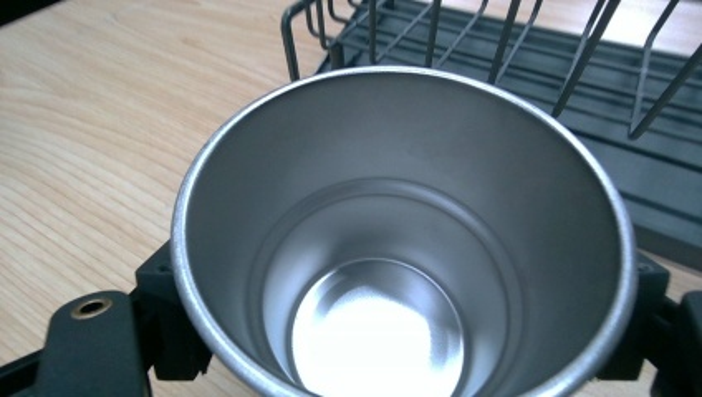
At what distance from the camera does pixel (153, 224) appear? 17.4 cm
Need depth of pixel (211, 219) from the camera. 6.9 cm
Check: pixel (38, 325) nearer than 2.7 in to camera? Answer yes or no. No
